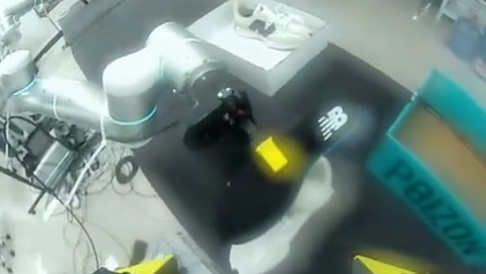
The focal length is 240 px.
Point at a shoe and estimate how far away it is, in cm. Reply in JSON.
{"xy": [282, 231], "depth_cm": 45.1}
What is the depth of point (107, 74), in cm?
32.0
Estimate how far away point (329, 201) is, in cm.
54.1
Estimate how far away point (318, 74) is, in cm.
66.8
